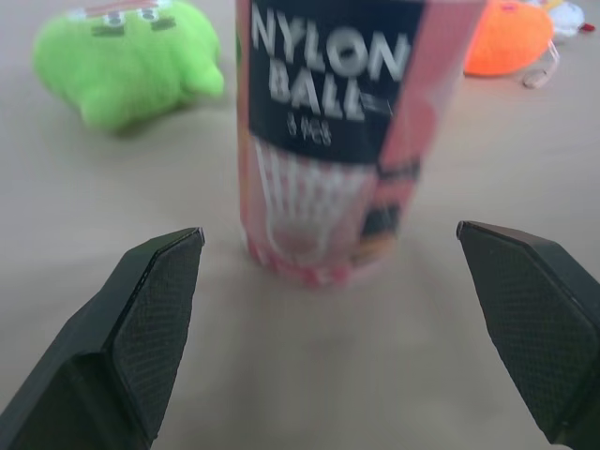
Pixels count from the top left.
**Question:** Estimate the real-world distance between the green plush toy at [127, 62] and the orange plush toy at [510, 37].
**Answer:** 28.2 centimetres

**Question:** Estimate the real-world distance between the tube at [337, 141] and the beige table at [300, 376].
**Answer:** 6.8 centimetres

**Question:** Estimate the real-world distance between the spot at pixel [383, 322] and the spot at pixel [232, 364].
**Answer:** 5.2 centimetres

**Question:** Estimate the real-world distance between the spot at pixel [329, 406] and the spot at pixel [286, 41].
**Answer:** 9.3 centimetres

